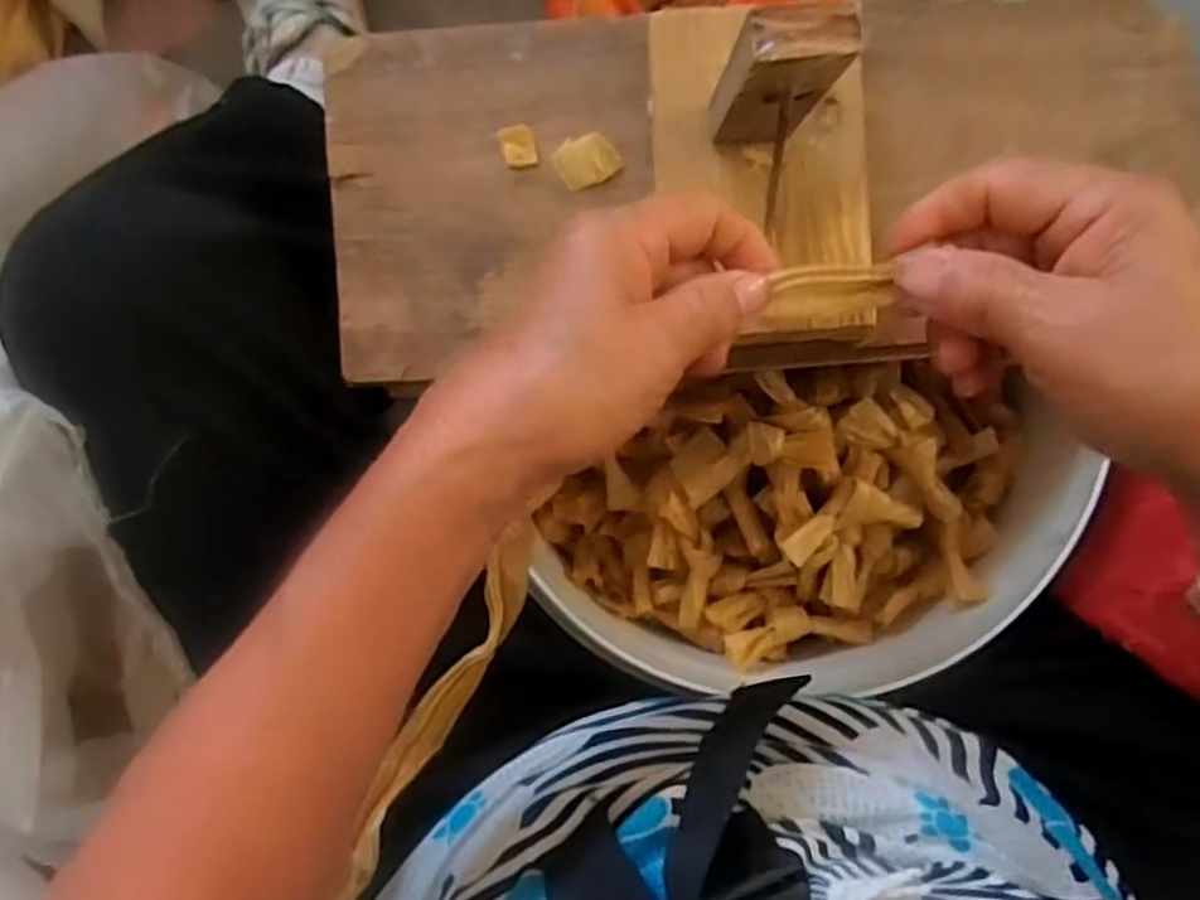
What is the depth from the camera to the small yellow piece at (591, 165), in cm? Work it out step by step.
Opposite edges: (555, 171), (618, 150)
True size parallel to the image plane ≈ 2.9 cm
Size in pixels = √((618 - 555)² + (171 - 150)²) = 66 px
Focal length ≈ 870 px
Depth = focal length · true size / size in pixels = 870 · 2.9 / 66 = 38.2 cm
